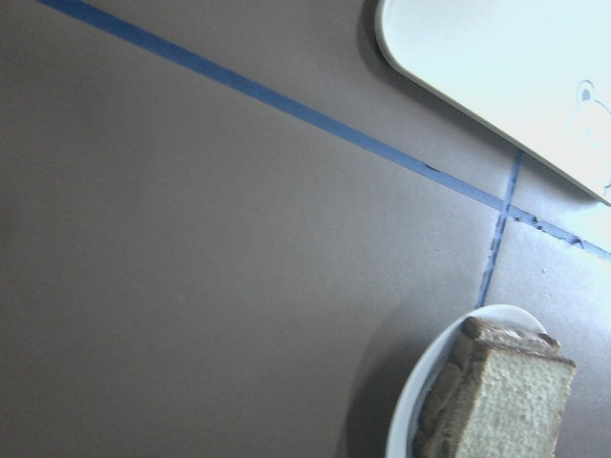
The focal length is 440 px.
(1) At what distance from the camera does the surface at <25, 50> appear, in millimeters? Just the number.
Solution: 210
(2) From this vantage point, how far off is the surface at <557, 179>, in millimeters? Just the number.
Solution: 419
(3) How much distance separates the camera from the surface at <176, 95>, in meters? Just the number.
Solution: 0.244
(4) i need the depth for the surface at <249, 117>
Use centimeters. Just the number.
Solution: 26.6
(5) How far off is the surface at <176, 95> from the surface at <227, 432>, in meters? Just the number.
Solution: 0.204
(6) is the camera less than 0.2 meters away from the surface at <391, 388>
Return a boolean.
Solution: False
